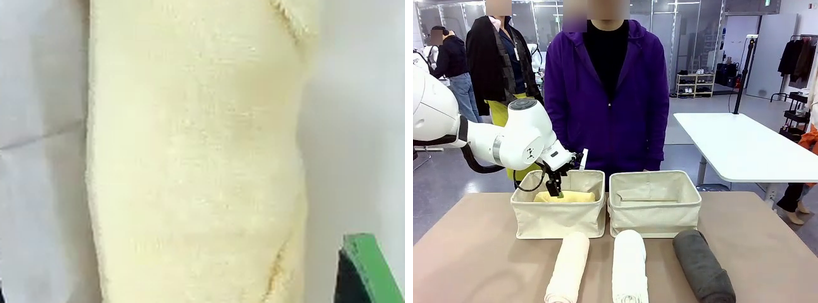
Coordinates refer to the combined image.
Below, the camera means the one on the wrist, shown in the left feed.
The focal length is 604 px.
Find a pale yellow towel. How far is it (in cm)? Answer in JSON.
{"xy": [204, 130], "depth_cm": 18.7}
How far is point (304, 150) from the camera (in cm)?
24.7
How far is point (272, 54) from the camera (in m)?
0.18
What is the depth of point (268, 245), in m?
0.20
